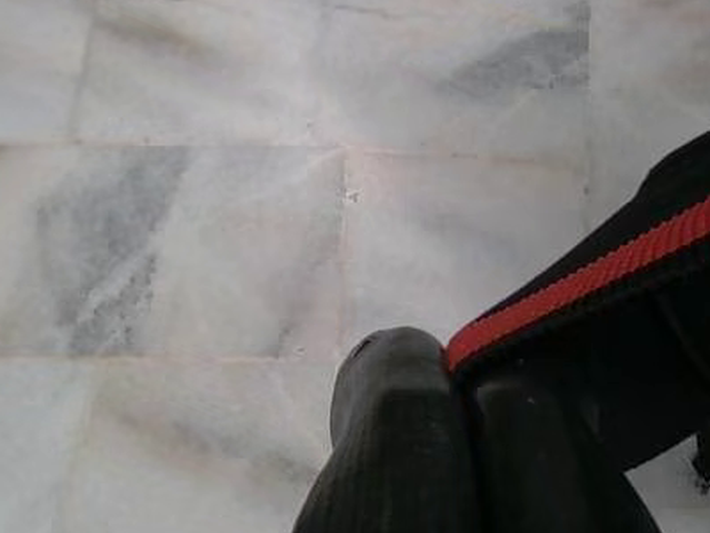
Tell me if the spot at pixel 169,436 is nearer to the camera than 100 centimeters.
yes
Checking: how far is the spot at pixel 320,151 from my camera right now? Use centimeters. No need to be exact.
The camera is 83 centimeters from the spot at pixel 320,151.
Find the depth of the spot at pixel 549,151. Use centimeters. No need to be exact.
It's roughly 82 centimeters from the lens.
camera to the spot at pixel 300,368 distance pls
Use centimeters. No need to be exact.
Estimated at 74 centimeters.
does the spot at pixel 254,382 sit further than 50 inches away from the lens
no
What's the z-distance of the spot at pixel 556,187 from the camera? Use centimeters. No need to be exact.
Maybe 80 centimeters.
